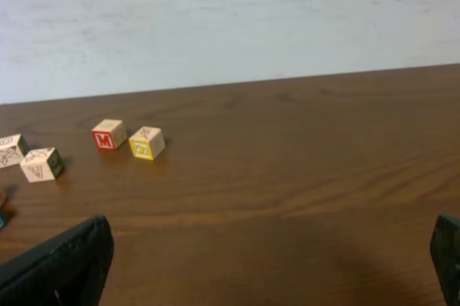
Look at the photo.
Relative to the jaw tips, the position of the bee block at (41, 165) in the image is higher.
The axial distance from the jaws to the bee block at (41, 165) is 25.2 centimeters.
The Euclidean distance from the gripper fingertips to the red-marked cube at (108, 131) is 38.9 centimeters.
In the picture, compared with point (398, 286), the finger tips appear higher.
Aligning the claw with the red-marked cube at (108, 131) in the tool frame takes 21.0 centimeters to the left and 11.1 centimeters down.
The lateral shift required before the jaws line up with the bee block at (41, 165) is 26.9 centimeters to the left.
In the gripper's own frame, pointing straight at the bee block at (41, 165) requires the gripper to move down.
